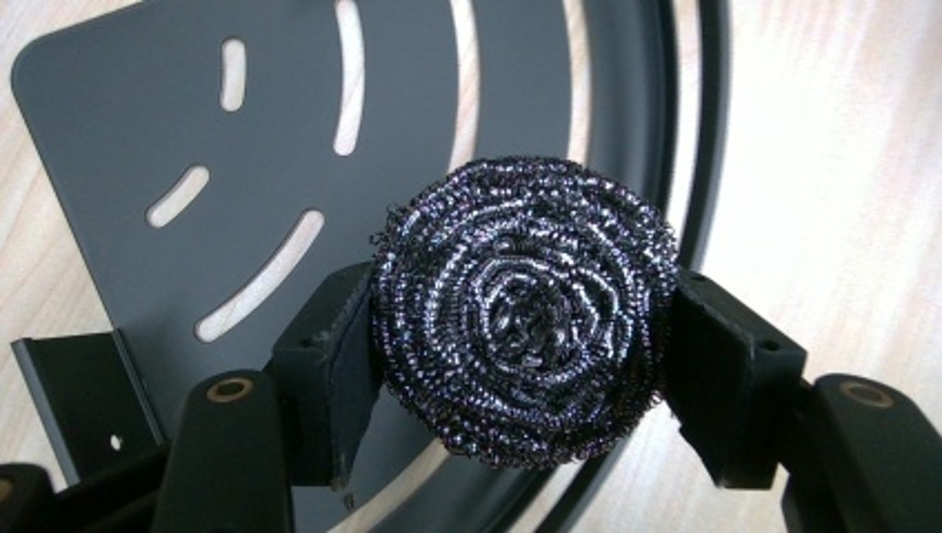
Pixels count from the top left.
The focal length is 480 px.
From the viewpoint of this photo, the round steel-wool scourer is 8.2 cm away.
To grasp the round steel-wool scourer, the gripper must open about 5.3 cm.
